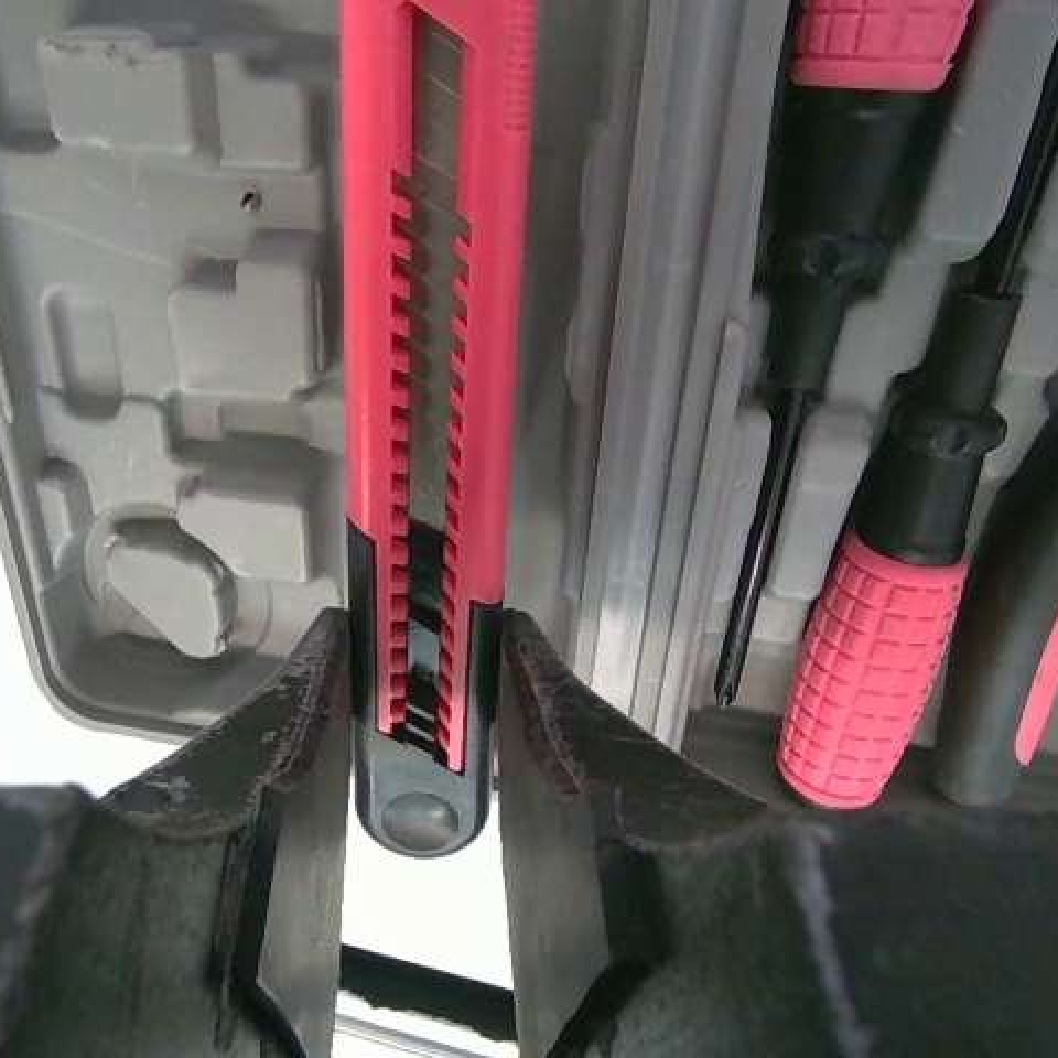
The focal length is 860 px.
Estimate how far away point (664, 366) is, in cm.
13.1
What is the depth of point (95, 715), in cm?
19.5
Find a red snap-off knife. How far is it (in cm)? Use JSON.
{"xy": [439, 71], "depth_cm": 10.3}
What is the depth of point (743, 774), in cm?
17.1
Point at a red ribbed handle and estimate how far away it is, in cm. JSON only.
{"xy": [884, 611], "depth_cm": 14.1}
